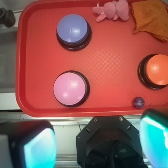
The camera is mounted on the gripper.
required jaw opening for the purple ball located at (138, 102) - 0.026 m.
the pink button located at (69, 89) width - 0.064 m.
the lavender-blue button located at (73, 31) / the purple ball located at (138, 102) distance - 0.213 m.
